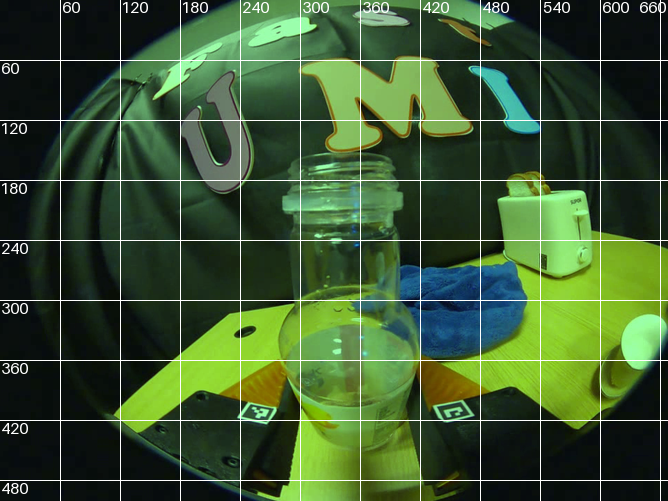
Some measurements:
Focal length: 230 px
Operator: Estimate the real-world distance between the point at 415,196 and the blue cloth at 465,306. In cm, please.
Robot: 29.0
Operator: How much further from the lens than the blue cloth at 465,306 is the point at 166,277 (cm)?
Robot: 26.1
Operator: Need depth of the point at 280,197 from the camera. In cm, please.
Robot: 45.0
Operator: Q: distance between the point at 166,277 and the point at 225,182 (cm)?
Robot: 33.7
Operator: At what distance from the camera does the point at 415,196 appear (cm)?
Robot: 43.0
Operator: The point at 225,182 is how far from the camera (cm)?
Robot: 43.9
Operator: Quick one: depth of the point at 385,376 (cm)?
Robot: 7.3
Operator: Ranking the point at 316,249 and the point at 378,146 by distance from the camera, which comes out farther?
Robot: point at 378,146
